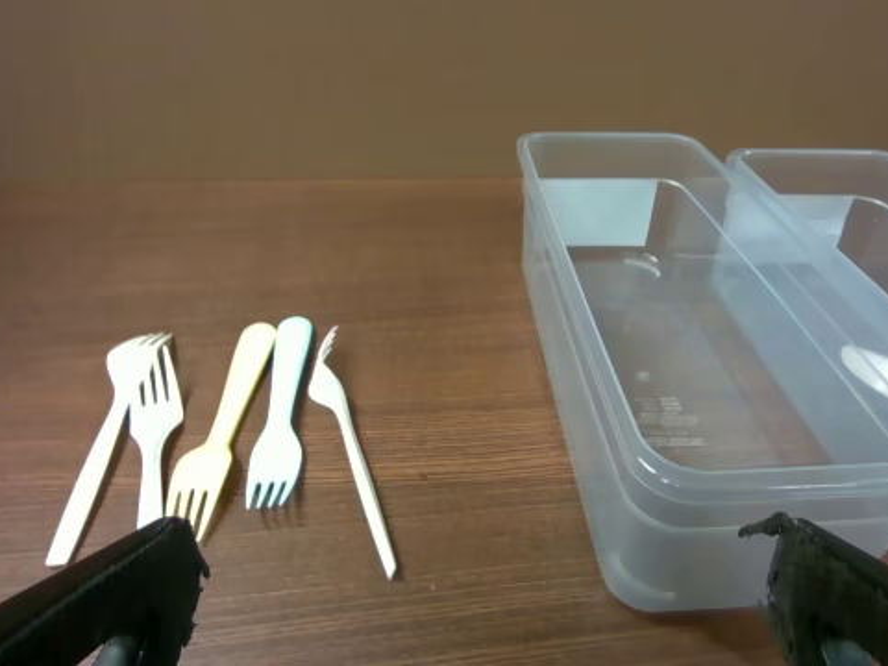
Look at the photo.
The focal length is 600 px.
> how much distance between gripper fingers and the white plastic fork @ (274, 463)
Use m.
My estimate: 0.231 m.
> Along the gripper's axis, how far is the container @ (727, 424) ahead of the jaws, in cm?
21.2 cm from the fingertips.
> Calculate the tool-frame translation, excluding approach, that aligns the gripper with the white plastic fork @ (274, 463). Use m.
Go 0.106 m left and 0.117 m down.
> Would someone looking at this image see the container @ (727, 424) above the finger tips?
Yes.
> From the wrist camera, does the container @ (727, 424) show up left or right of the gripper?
Right, judging by the image.
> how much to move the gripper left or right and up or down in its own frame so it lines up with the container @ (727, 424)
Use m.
It's 0.136 m right and 0.123 m down in the gripper's frame.
